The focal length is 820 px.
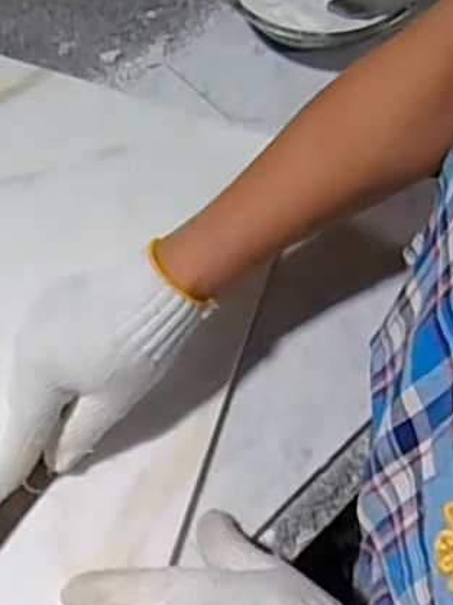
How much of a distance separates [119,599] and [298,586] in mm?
93

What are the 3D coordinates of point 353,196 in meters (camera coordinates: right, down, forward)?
(0.069, -0.057, 0.440)

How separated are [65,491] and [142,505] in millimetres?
44

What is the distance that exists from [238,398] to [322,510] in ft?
0.267

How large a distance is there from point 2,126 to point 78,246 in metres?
0.115

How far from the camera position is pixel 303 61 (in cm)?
62.7

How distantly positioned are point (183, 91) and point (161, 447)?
0.904 feet

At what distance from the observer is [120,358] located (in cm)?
43.5

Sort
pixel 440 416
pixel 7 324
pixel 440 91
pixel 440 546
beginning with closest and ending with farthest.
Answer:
pixel 440 546, pixel 440 416, pixel 440 91, pixel 7 324

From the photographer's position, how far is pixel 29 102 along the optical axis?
59.4 cm

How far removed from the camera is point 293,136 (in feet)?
1.449

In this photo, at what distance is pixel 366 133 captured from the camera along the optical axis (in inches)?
16.68

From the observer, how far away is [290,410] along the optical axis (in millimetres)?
511

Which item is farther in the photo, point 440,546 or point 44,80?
point 44,80

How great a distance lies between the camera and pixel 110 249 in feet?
1.777

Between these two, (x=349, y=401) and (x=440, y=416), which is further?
(x=349, y=401)

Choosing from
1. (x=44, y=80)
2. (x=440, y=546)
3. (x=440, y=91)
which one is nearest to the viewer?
(x=440, y=546)

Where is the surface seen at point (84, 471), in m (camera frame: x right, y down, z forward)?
(-0.080, 0.095, 0.490)

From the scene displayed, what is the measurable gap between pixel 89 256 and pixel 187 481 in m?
0.156

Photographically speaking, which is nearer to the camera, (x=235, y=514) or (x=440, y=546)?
(x=440, y=546)

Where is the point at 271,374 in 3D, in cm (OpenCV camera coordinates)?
(2.8, 4.4, 51.8)

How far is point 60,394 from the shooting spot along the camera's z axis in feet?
1.458

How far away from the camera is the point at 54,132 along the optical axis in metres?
0.584
